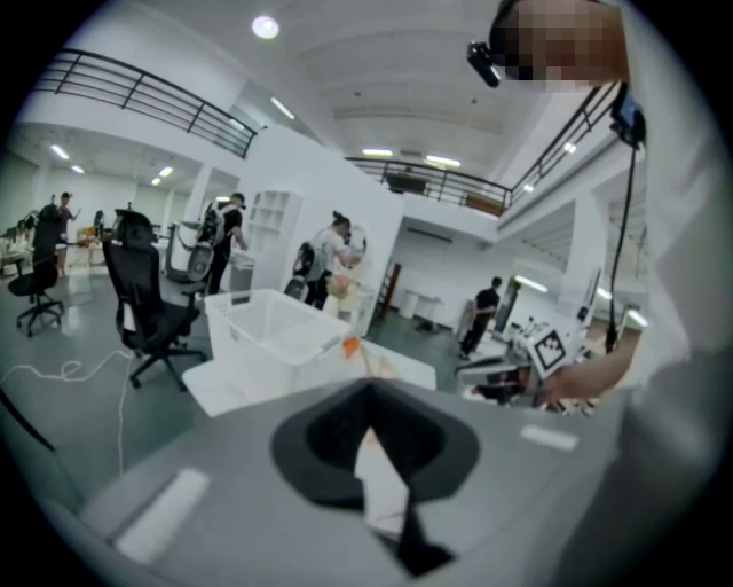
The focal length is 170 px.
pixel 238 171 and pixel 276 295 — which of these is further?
pixel 238 171

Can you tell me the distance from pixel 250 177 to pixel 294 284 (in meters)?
3.217

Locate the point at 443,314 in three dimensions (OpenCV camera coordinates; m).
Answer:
(2.025, 0.560, 4.392)

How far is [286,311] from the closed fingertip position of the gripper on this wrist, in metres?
0.542

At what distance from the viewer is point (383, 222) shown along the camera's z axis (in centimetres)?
222.6

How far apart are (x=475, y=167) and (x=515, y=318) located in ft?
17.604

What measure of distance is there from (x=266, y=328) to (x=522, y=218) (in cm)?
325.4

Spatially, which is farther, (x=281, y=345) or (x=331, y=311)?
(x=331, y=311)

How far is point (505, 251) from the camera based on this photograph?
3736mm

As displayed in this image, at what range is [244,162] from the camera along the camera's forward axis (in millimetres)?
2934

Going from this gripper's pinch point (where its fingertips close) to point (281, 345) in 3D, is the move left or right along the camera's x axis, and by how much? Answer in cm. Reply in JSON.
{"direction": "left", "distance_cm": 33.0}

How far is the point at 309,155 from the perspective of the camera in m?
2.421

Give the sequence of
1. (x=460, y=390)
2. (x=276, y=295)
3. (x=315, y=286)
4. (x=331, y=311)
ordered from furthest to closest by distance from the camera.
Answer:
(x=460, y=390) > (x=315, y=286) > (x=331, y=311) > (x=276, y=295)

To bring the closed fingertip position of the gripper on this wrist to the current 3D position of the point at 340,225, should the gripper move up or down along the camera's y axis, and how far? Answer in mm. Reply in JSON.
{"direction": "up", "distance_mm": 789}

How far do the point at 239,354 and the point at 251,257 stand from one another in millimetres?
2584

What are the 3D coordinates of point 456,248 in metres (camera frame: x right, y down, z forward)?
(2.295, -1.193, 4.132)

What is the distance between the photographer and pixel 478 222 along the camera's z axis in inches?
117.49

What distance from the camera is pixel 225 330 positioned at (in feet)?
1.085

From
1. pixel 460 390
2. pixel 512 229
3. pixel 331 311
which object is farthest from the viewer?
pixel 512 229

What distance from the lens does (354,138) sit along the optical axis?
536.9cm

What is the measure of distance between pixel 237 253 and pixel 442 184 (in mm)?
4216

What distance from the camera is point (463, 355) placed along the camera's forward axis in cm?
298.4

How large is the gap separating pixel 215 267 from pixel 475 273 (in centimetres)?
528.9

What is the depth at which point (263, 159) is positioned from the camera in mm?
2703

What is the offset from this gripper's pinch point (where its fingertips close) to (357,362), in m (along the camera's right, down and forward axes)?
(-0.051, 0.231, 0.569)

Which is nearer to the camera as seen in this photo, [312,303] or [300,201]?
[312,303]

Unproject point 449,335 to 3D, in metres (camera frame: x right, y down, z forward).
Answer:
(2.017, 1.033, 3.993)
